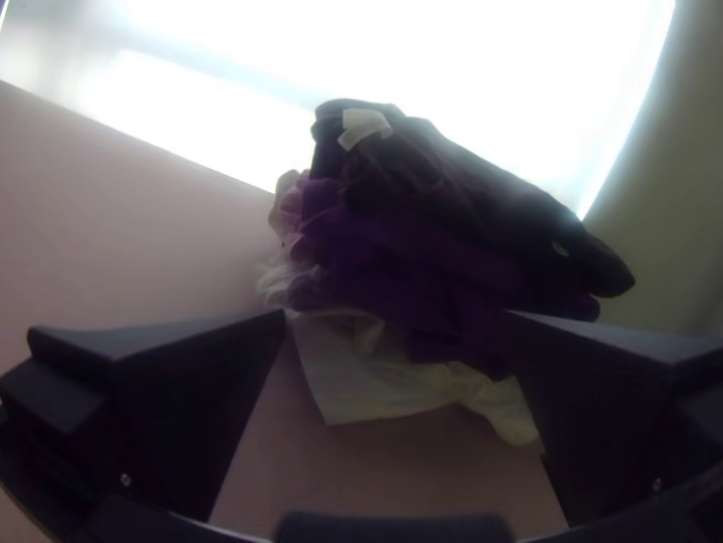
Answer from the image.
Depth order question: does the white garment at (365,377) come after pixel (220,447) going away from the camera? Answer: yep
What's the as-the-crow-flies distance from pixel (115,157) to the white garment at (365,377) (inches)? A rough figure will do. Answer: Approximately 18 inches.
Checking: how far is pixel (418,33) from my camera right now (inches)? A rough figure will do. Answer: Around 20 inches.
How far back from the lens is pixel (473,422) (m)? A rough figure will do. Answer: Maybe 0.28 meters.
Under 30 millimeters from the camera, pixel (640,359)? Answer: nope
